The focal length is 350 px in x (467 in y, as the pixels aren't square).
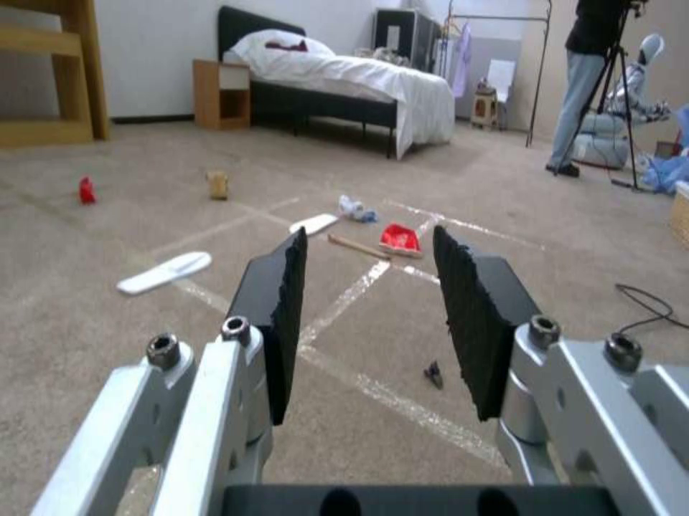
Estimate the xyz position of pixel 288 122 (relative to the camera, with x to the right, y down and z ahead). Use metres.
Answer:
(-0.610, -1.074, 3.695)

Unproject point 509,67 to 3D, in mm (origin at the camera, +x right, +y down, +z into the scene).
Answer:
(2657, -2335, 5687)

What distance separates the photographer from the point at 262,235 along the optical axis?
1334 millimetres

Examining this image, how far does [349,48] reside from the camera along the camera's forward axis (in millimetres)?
5536

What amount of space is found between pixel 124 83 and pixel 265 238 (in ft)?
7.711

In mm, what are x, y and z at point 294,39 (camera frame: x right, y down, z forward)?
(-532, -1678, 3565)

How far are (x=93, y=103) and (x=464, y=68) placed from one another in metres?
4.427

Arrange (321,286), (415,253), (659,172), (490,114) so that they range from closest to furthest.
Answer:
1. (321,286)
2. (415,253)
3. (659,172)
4. (490,114)

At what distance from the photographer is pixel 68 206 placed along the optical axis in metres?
1.374

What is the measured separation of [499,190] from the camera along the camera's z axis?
2366mm

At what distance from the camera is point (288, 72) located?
318.7cm

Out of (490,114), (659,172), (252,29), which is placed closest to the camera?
(659,172)

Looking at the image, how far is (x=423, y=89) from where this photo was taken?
3119 millimetres

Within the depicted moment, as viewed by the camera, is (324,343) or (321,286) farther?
(321,286)

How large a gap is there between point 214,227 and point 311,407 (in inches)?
33.91

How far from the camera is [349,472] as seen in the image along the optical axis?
22.69 inches

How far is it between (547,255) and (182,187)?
1693 millimetres

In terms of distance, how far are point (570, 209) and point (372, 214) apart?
140.9cm

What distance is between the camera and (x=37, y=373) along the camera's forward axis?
26.61 inches

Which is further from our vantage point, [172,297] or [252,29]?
[252,29]

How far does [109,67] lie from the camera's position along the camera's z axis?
2.699 metres

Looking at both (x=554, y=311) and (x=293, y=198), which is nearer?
(x=554, y=311)

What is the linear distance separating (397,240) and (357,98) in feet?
6.090
